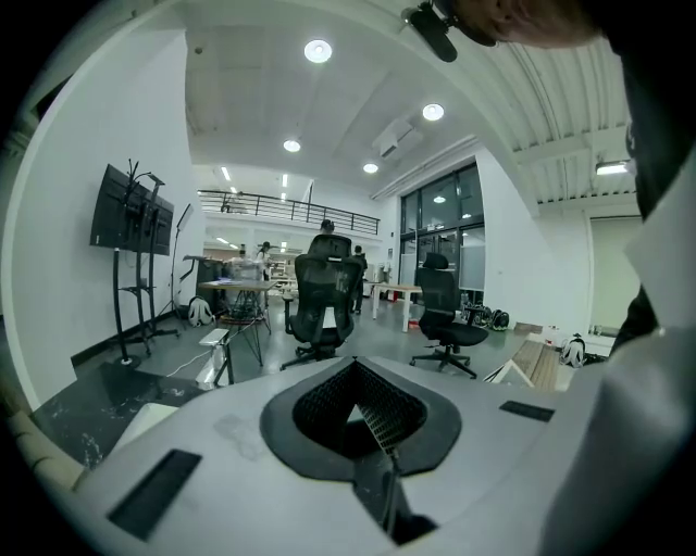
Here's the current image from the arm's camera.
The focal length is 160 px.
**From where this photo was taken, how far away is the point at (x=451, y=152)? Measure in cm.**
~365.0 cm.

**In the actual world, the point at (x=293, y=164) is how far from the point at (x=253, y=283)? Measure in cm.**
~586.1 cm.

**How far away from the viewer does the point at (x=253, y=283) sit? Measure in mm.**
~1480 mm.

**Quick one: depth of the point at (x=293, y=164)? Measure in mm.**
~5239 mm.

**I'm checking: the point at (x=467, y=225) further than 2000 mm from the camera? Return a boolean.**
True

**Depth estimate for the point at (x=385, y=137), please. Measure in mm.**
~3952 mm.

